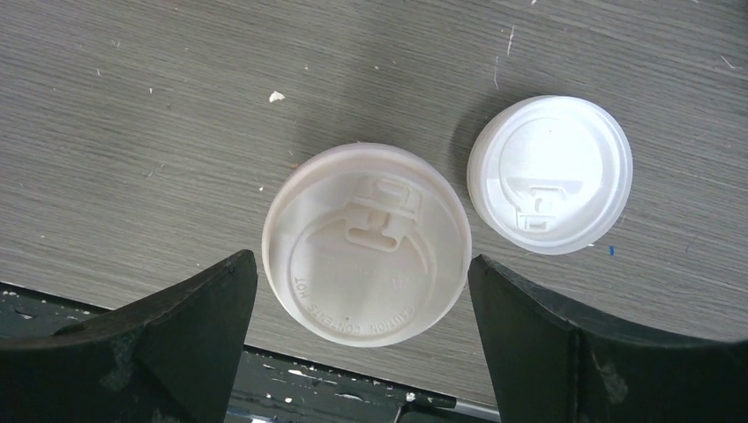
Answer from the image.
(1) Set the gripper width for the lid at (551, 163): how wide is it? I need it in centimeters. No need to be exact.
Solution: Maybe 9 centimeters.
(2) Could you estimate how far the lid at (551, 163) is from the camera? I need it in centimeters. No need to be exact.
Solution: About 22 centimeters from the camera.
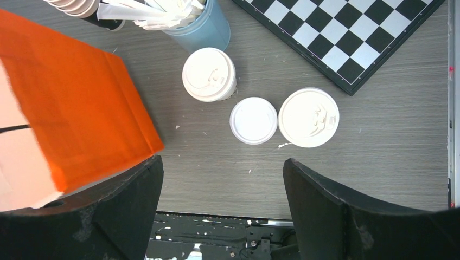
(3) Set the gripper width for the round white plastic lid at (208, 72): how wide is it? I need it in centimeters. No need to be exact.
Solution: Maybe 9 centimeters.
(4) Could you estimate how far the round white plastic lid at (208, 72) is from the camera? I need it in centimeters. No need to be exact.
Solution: About 38 centimeters from the camera.
